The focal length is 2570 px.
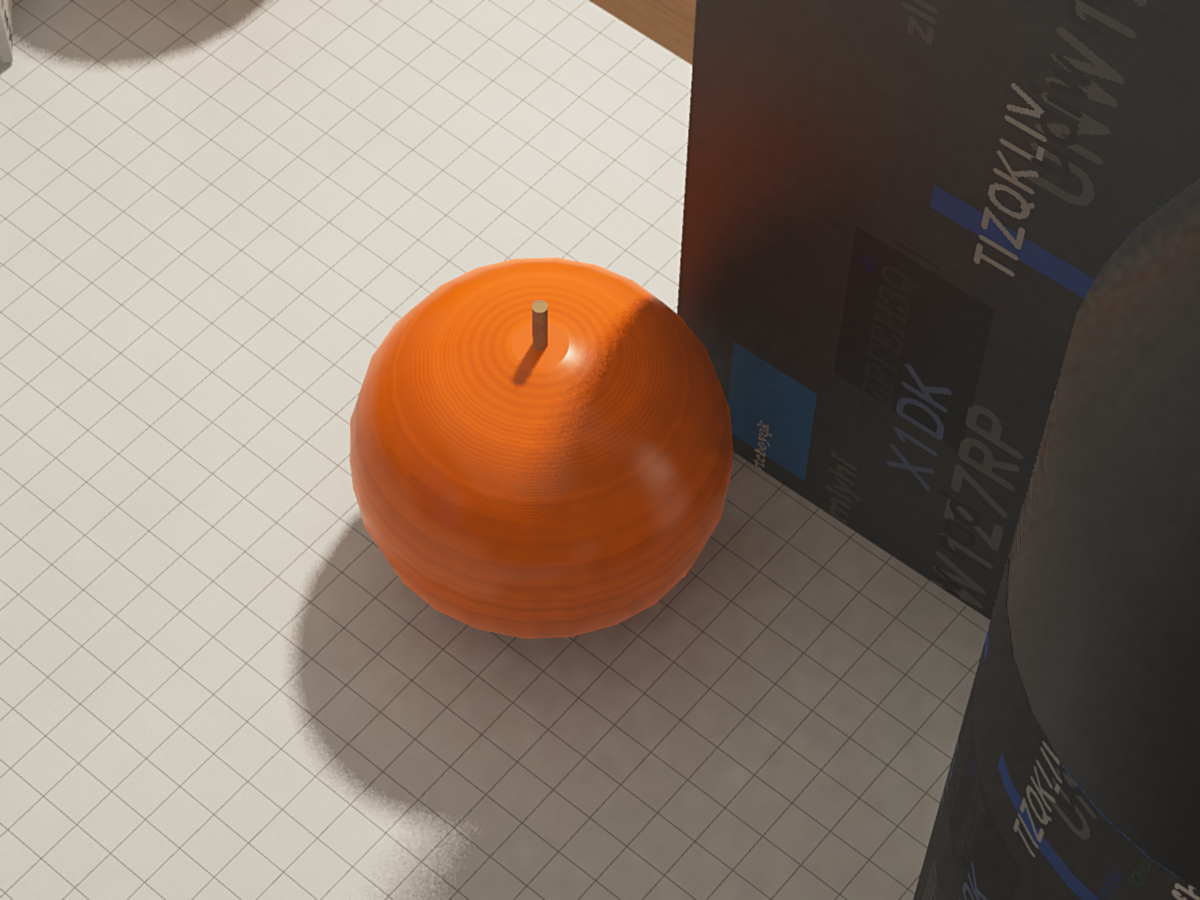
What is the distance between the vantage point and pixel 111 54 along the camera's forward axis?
0.524 meters

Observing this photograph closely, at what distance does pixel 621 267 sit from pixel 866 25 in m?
0.138

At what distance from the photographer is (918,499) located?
0.440m

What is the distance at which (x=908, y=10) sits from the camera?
35.5 centimetres

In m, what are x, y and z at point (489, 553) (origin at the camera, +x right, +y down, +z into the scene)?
(-0.018, 0.016, 0.409)

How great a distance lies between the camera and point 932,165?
0.375 metres

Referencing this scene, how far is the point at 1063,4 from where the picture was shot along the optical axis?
334mm

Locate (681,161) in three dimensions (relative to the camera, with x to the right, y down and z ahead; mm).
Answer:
(16, -57, 510)

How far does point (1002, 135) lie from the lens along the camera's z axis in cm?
36.0

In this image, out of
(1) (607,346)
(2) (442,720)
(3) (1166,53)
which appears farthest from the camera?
(2) (442,720)

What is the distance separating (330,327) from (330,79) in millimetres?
62

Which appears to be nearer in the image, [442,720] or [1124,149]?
[1124,149]

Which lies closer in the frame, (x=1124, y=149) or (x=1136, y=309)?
(x=1136, y=309)

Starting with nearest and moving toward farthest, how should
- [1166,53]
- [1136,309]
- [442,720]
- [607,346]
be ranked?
[1136,309] < [1166,53] < [607,346] < [442,720]

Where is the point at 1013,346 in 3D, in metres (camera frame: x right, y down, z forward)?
(0.063, -0.016, 0.392)

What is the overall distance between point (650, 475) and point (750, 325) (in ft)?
0.137

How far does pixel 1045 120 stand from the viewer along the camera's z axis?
0.352m

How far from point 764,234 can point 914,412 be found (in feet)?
0.127

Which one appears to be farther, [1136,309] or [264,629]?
[264,629]

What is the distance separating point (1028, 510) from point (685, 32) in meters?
1.379

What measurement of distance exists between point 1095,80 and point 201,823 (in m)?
0.194

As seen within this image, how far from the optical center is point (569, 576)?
411 mm

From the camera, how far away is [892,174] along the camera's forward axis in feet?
1.256
